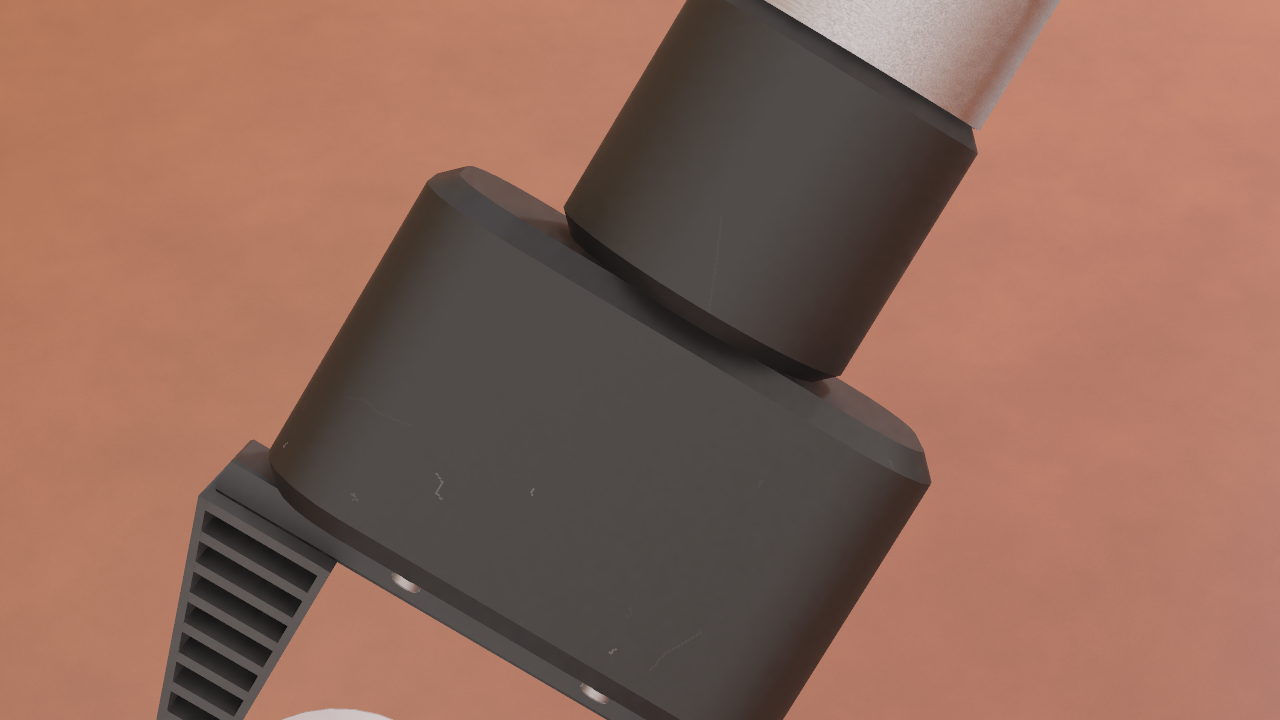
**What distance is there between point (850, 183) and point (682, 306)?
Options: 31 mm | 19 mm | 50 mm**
31 mm

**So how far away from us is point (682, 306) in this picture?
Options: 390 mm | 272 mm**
390 mm

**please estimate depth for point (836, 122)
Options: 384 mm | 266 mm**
384 mm

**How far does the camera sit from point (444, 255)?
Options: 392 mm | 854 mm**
392 mm

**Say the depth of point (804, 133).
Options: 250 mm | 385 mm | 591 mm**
385 mm

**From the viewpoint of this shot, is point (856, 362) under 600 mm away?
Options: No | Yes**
No

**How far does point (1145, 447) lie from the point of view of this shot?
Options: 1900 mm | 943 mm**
943 mm

